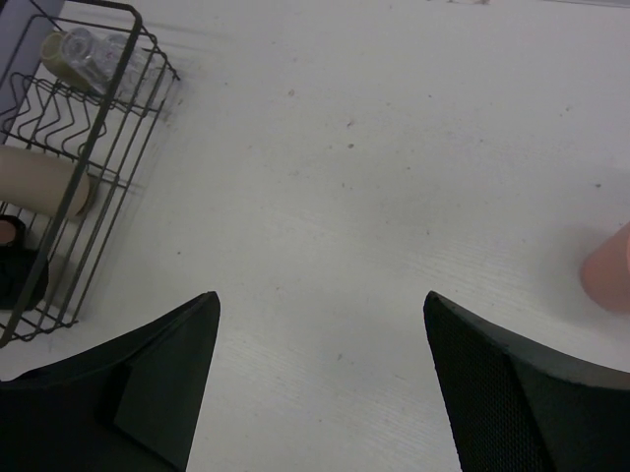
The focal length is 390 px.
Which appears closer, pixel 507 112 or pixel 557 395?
pixel 557 395

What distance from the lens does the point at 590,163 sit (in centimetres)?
36.4

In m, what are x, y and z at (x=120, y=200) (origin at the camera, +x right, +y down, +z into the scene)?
(-0.273, -0.057, 0.519)

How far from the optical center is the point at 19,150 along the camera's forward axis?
0.438 m

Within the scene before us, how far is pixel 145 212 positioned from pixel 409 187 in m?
0.339

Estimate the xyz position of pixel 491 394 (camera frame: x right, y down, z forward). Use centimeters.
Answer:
(3.8, 3.5, 8.7)

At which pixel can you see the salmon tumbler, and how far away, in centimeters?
(610, 269), 27.9 centimeters

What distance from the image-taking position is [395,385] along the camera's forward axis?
38.1 cm

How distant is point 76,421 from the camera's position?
6.2 centimetres

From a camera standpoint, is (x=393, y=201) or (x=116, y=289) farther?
(x=116, y=289)

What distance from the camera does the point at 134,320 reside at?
0.482 m

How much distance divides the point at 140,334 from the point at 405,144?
1.227ft

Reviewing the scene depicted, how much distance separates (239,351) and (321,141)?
0.258 metres

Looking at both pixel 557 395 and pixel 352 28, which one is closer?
pixel 557 395

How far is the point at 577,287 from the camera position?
35.0 centimetres

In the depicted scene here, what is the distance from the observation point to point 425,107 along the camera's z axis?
1.378ft

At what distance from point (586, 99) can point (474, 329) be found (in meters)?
0.389

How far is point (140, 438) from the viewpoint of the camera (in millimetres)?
83
